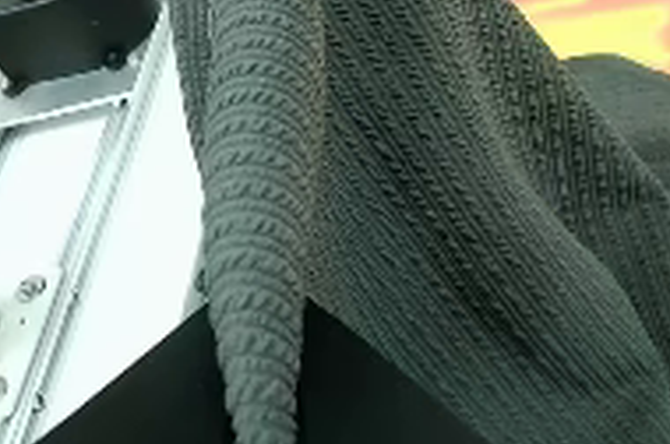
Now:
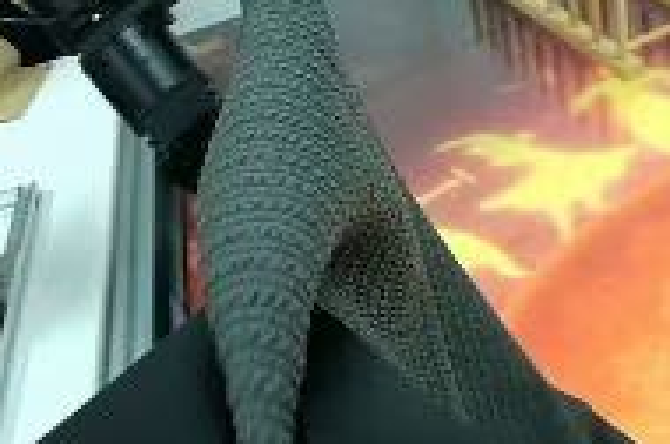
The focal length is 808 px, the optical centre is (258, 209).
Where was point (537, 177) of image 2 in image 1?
out of view
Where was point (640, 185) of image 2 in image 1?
out of view
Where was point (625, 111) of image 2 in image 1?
out of view
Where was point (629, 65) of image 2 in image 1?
out of view
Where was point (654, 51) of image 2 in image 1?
out of view
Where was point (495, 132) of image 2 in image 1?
out of view
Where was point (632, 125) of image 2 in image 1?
out of view
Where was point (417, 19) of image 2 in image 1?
out of view
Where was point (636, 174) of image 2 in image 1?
out of view
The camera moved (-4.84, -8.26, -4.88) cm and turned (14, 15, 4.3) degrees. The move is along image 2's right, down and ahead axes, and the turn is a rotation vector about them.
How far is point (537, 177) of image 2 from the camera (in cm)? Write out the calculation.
Same point in image 1: out of view, so can't triangulate
Estimated depth ≈ 68.5 cm
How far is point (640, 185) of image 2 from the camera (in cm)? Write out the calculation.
Same point in image 1: out of view, so can't triangulate
Estimated depth ≈ 64.3 cm
